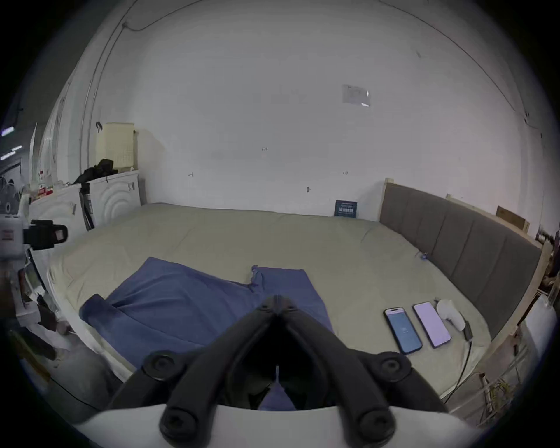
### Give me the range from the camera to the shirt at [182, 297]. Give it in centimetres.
37.6 centimetres

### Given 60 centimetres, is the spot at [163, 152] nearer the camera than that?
no

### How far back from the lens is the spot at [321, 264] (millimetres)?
583 millimetres

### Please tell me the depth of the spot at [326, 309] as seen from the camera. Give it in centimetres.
38.6 centimetres

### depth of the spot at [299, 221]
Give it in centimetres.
103.7 centimetres

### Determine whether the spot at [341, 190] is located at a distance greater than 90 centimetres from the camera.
yes

